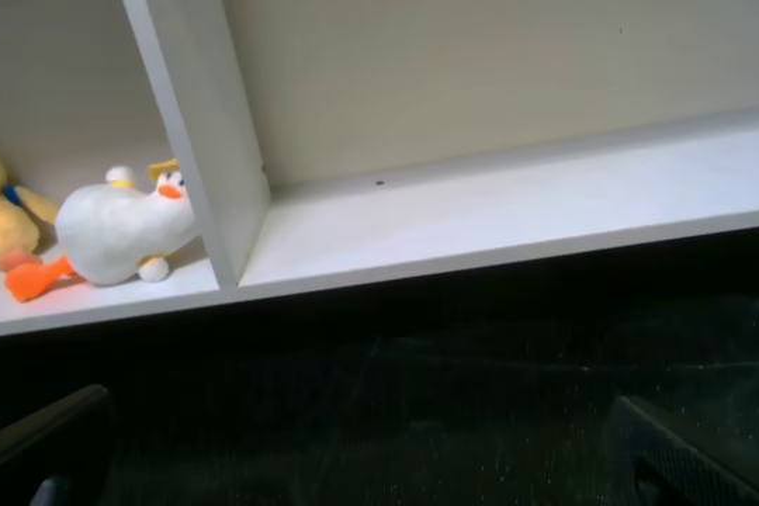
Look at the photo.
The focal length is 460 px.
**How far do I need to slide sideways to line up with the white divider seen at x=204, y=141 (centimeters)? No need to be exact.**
Left by 9 cm.

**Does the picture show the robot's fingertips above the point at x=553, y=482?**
Yes.

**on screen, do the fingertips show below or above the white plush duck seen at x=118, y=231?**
Below.

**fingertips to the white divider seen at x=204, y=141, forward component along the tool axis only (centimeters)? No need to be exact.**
23 cm.

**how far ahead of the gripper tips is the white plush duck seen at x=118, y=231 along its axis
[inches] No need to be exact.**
9 in.

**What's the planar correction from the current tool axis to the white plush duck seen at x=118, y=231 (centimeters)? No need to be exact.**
Left by 16 cm, then down by 6 cm.

